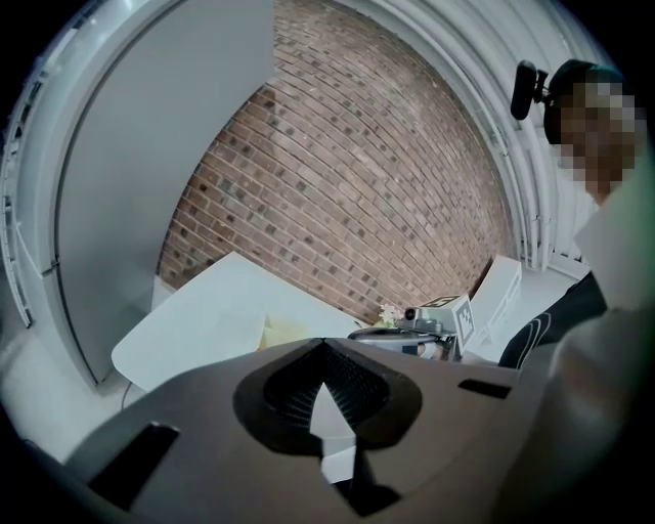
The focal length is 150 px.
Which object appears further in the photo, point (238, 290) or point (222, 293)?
point (238, 290)

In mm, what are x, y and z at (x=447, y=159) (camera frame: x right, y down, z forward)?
(774, -645, 722)

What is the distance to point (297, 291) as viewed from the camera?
725 mm

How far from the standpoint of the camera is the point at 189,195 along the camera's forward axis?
0.525 meters

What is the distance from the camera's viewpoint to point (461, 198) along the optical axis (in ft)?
2.695

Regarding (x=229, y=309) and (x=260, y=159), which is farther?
(x=260, y=159)

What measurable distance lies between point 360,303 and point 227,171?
3.103 ft

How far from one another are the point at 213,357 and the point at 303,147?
2.503 ft

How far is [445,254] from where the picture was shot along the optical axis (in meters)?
0.916

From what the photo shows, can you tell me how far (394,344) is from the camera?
5.91 inches

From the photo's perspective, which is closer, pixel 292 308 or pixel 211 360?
pixel 211 360

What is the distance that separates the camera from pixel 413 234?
0.814 meters

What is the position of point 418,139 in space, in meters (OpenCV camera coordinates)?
(0.514, -0.676, 0.654)

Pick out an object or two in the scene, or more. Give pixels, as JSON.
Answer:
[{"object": "holder", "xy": [281, 332]}]

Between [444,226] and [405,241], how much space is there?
0.341 metres

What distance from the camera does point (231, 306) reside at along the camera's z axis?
36.2 cm

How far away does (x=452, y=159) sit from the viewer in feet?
2.392

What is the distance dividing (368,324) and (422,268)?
19.47 inches
